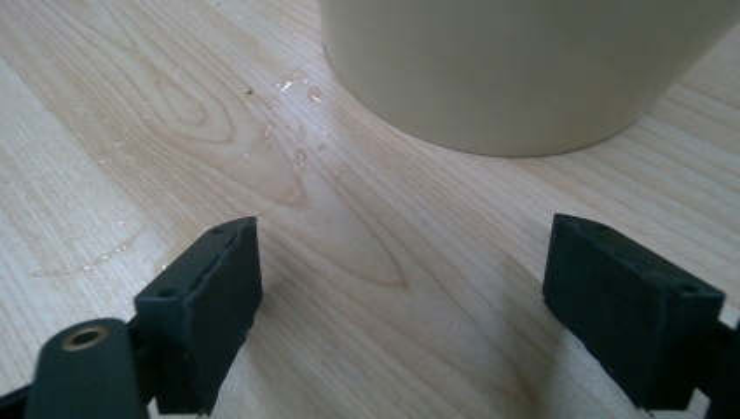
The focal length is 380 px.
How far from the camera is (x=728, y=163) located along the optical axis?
0.122 m

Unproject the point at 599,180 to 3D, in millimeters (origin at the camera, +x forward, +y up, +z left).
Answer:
(120, 9, -73)

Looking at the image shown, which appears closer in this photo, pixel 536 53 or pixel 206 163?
pixel 536 53

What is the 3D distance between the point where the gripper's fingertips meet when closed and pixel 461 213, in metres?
0.020

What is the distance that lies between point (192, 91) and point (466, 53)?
0.101 m

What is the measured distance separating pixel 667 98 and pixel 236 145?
0.506ft

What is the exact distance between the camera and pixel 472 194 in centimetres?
11.7

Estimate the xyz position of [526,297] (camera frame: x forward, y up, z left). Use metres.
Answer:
(0.101, -0.024, -0.042)

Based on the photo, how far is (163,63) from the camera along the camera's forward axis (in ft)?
0.485

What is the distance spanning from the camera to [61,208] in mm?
116

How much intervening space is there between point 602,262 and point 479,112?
5.5 cm

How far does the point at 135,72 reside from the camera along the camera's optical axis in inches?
5.72

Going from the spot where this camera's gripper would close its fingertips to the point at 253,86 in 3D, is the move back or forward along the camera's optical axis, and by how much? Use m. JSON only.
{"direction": "forward", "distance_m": 0.029}

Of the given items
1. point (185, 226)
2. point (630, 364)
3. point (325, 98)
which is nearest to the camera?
point (630, 364)

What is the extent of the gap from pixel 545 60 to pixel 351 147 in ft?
0.204

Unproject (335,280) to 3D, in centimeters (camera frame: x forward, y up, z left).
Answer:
(10.4, -1.9, 0.9)

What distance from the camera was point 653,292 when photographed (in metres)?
0.060

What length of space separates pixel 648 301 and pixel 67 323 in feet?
0.428

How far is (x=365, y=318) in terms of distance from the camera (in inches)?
3.90

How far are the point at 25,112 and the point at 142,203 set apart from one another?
6.5 cm

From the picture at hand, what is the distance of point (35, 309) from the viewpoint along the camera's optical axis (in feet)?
0.329

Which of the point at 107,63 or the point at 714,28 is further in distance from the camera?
the point at 107,63

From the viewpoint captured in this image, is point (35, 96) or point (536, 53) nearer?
point (536, 53)

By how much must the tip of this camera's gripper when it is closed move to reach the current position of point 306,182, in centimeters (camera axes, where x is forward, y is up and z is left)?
(0.8, 1.5, 2.9)

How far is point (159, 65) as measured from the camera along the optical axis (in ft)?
0.482

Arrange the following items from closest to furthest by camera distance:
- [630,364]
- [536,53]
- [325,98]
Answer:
[630,364] → [536,53] → [325,98]

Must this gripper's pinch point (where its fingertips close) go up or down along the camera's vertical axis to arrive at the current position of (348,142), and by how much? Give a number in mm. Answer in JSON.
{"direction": "up", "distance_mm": 29}
